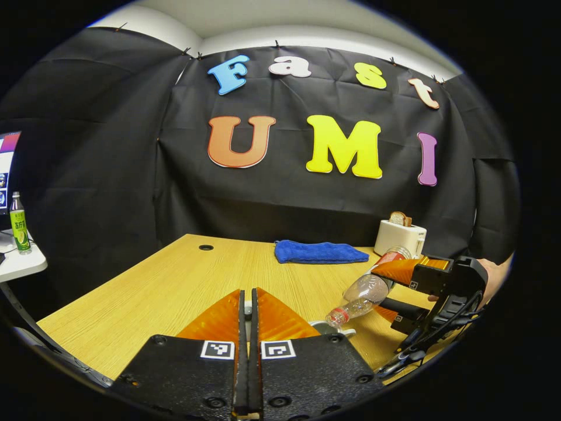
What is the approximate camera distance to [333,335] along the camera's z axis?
0.068m

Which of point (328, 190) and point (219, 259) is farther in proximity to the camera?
point (328, 190)

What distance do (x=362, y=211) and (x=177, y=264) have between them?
72.5 cm

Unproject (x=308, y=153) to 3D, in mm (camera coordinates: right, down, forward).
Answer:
(128, -276, 759)

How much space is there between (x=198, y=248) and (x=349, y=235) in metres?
0.621

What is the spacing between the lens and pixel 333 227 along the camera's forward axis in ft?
2.513

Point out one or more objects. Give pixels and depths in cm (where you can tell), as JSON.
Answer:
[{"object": "white toaster", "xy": [399, 234], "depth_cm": 58.9}, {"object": "green bottle", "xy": [18, 224]}, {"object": "blue towel", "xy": [319, 252], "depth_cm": 62.6}, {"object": "wooden table", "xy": [158, 292], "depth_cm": 27.6}]

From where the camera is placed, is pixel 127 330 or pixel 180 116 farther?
pixel 180 116

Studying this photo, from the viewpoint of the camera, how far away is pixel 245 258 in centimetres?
56.4

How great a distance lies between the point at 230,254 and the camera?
0.579 m

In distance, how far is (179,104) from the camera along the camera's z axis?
2.442ft

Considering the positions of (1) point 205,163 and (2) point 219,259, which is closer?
(2) point 219,259

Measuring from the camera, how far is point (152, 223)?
720 mm

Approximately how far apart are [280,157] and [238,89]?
525 millimetres

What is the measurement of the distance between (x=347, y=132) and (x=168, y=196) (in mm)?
911

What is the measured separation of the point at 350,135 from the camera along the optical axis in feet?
2.405

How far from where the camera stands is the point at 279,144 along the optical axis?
766mm

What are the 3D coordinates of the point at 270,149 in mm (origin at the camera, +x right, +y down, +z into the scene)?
(-38, -302, 766)
